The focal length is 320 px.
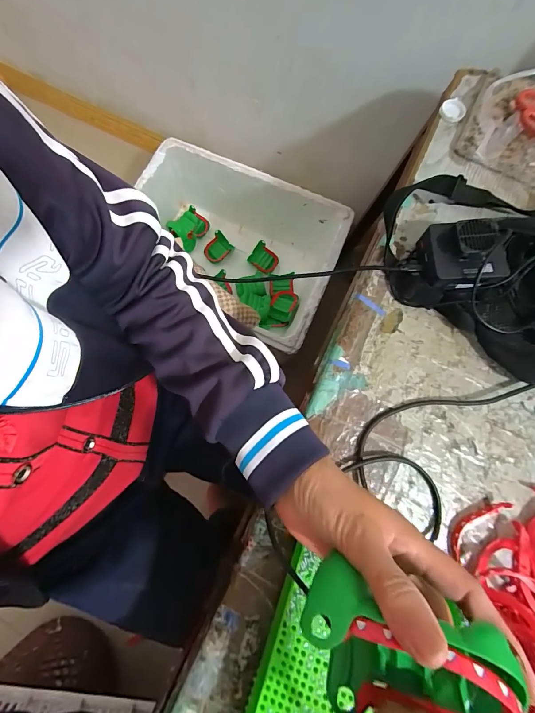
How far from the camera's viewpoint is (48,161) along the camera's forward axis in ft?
0.538

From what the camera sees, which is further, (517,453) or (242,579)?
(517,453)

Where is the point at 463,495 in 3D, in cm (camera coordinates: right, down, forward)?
(20.4, 13.8, 39.3)

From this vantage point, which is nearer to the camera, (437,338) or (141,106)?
(437,338)

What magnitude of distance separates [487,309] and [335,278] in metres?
0.726

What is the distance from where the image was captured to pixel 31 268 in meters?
0.180

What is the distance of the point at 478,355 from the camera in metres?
0.419

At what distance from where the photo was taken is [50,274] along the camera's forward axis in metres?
0.190

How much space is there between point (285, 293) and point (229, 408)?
85.3 centimetres

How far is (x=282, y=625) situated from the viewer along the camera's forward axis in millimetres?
345

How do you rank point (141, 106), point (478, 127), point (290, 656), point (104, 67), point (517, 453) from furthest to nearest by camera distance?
1. point (141, 106)
2. point (104, 67)
3. point (478, 127)
4. point (517, 453)
5. point (290, 656)

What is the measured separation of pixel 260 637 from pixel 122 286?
1.170 feet

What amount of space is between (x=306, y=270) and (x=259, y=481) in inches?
36.84

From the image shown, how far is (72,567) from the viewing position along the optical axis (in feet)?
1.369

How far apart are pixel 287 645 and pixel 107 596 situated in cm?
23.5

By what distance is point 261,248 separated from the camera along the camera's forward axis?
1.074 meters

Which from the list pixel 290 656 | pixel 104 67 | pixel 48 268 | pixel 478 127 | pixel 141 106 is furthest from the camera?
pixel 141 106

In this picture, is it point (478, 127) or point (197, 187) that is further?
point (197, 187)

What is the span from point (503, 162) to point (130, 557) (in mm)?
739

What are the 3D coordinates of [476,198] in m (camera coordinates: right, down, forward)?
(0.280, -0.221, 0.435)

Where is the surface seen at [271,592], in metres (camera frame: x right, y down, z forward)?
(0.000, 0.223, 0.361)

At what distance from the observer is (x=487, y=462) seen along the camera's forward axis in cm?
40.1

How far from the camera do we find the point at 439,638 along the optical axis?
17.4 cm
